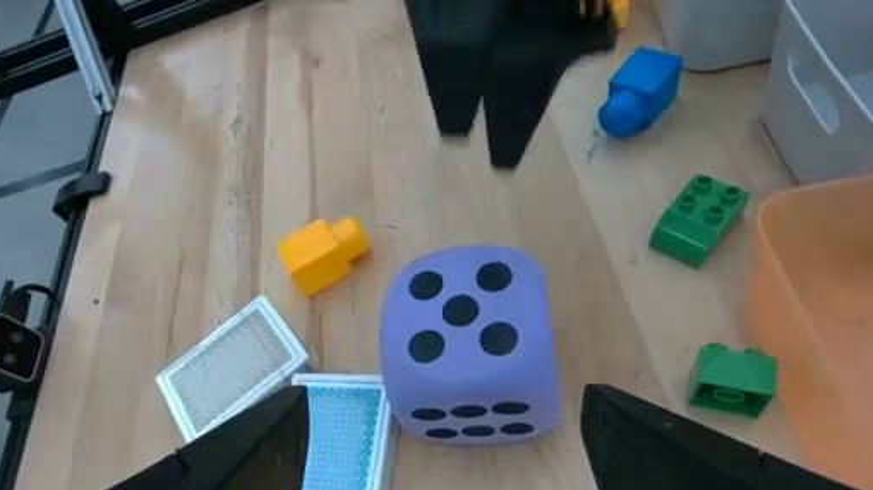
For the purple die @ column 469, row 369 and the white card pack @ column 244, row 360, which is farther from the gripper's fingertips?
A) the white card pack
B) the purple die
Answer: A) the white card pack
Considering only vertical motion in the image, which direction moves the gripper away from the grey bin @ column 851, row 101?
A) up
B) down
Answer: B) down
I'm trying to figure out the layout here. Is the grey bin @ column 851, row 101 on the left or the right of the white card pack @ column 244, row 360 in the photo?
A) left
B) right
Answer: B) right
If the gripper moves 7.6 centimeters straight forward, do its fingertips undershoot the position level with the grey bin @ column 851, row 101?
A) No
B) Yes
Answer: B) Yes
